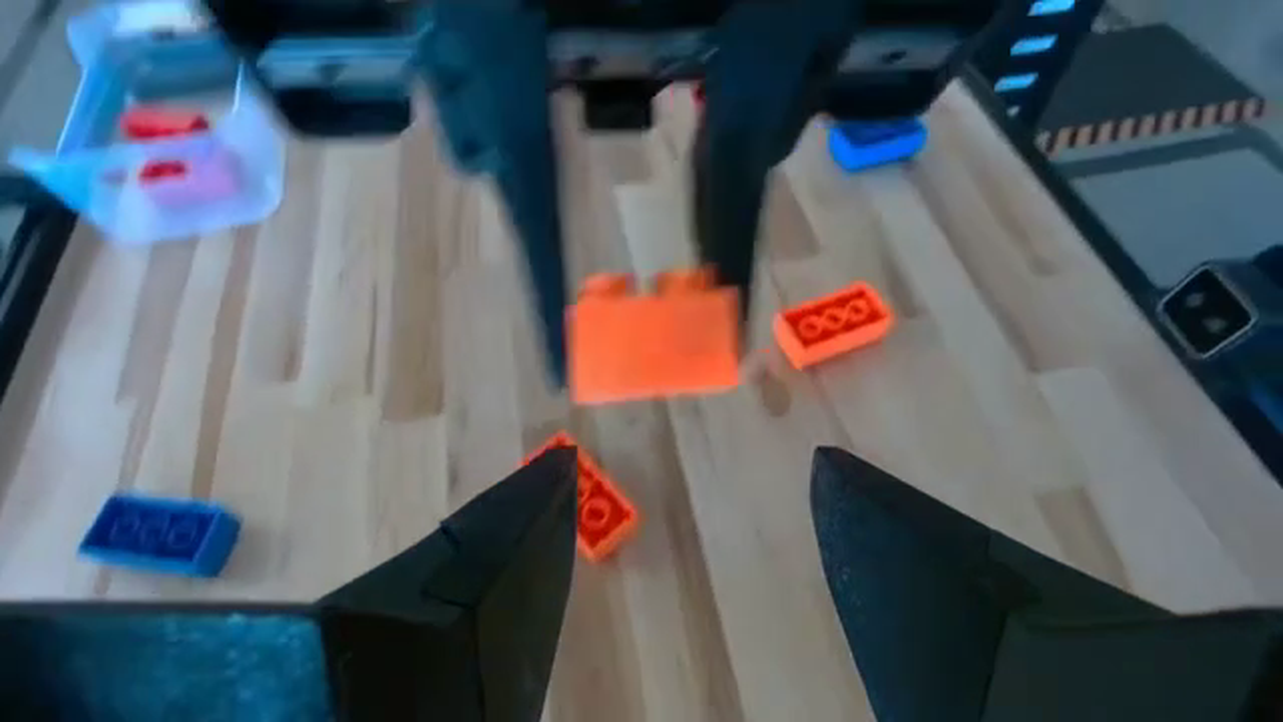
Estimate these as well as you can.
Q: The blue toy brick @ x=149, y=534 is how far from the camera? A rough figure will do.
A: The blue toy brick @ x=149, y=534 sits about 13 inches away.
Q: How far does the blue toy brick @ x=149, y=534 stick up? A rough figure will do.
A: It's 1 inch tall.
